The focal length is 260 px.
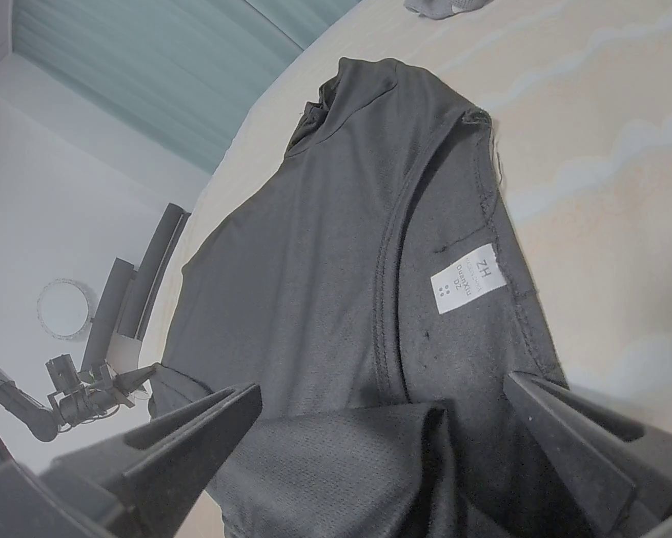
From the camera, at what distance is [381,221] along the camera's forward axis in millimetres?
153

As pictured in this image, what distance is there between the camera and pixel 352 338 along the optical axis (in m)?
0.138

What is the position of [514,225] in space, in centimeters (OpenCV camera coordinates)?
(7.4, -1.8, 9.4)

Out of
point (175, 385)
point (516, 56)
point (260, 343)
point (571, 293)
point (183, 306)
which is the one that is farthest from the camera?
point (183, 306)

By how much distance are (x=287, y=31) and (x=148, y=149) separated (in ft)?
5.622

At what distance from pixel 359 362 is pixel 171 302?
660 millimetres

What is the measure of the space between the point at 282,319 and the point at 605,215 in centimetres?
19.9

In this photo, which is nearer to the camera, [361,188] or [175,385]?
[361,188]

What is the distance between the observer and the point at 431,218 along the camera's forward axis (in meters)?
0.126

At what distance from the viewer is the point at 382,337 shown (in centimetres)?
12.4

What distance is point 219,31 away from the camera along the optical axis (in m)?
1.193

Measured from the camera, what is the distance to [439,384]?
94 mm

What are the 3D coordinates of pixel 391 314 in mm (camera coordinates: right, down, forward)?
(26, 22, 125)

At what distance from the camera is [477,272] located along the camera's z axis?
96 mm

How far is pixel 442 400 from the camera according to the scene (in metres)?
0.090

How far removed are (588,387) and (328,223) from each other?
17.8 cm

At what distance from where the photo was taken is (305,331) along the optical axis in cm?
17.1

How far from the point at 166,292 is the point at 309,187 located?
0.721 metres

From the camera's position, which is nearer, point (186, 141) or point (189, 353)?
point (189, 353)

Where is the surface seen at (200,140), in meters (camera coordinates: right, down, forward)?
(-1.227, -1.100, 2.100)

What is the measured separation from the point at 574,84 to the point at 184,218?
2668 mm

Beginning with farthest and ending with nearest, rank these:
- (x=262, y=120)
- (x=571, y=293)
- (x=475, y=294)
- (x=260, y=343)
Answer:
(x=262, y=120) → (x=260, y=343) → (x=475, y=294) → (x=571, y=293)

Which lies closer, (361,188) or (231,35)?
(361,188)
